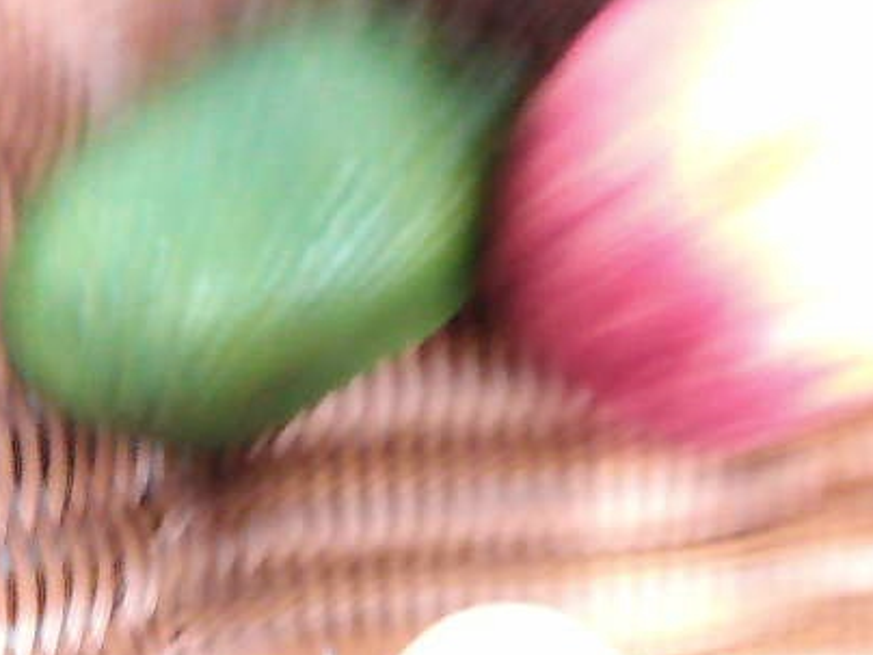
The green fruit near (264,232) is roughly 0.048 meters across.
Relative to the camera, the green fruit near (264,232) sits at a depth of 0.135 meters.
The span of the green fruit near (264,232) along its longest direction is 0.091 meters.
